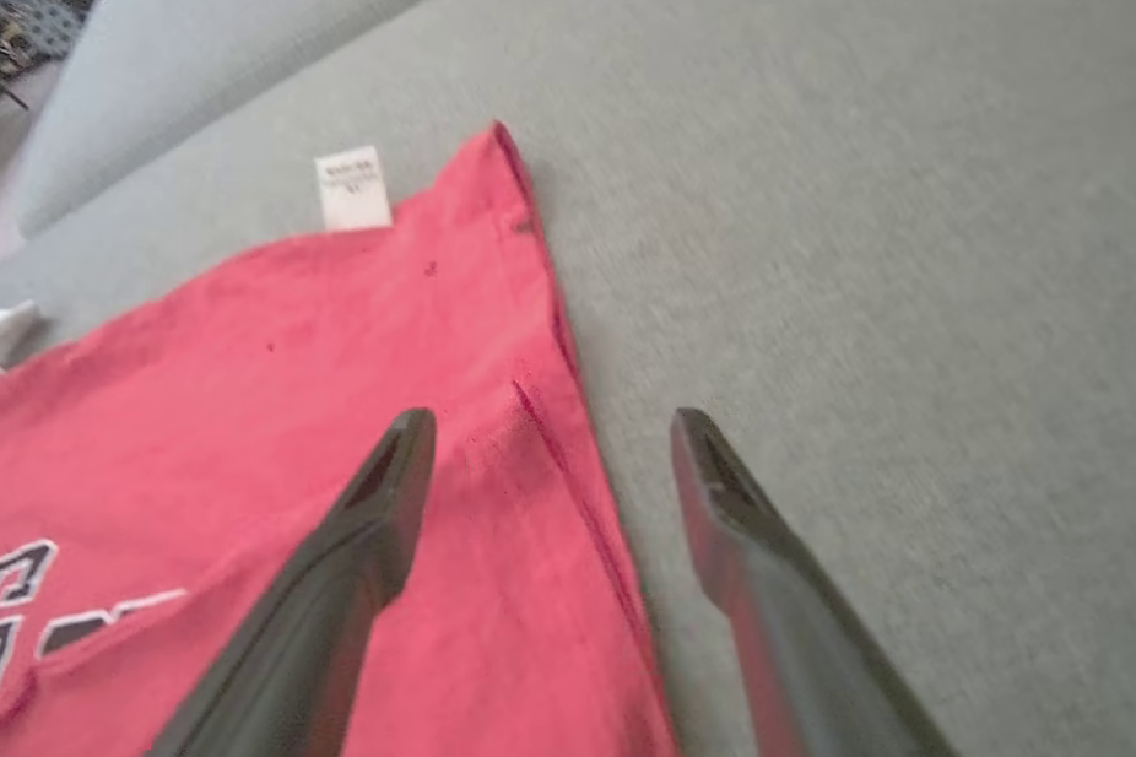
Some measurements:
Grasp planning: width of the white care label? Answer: Approx. 2.7 cm
